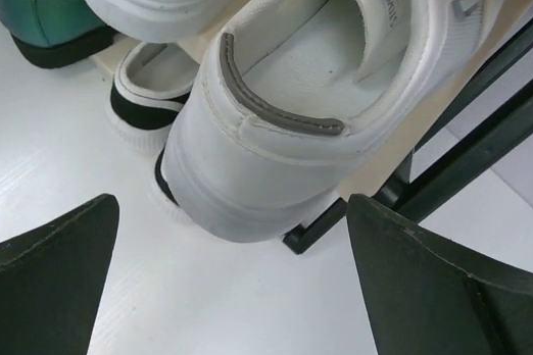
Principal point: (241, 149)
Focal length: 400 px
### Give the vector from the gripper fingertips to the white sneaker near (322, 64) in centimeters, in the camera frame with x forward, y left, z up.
[6.3, -4.6, 6.5]

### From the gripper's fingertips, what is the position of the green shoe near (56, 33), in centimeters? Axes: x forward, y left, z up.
[21.5, 16.6, 12.7]

